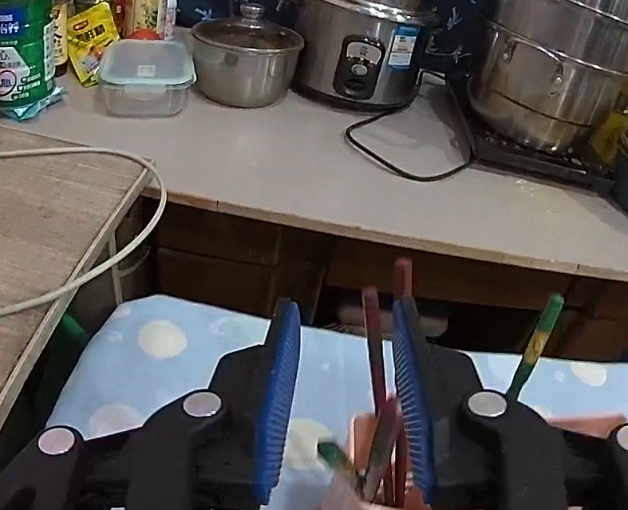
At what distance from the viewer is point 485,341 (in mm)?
1030

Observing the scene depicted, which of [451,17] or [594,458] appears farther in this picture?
[451,17]

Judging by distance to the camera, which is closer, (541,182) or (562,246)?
(562,246)

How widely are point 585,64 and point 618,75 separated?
94 mm

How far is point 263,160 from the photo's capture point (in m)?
0.654

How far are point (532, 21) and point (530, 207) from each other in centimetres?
28.7

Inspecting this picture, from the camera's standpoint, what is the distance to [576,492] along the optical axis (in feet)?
0.214

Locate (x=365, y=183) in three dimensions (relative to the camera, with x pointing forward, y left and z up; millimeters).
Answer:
(655, -70, 95)

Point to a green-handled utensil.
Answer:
(534, 342)

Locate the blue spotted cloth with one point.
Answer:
(152, 358)

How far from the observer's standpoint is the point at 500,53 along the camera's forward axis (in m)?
0.691

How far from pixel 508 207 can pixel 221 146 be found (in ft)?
1.390

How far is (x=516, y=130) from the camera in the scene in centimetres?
73.7

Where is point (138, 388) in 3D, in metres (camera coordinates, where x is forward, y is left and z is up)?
(0.402, 0.153, -0.120)

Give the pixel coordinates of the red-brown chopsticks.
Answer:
[373, 358]

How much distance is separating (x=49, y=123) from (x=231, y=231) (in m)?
0.326

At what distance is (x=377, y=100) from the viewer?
805 millimetres

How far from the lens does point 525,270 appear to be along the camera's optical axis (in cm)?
74.3

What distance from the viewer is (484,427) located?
0.074 meters

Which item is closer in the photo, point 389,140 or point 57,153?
point 57,153
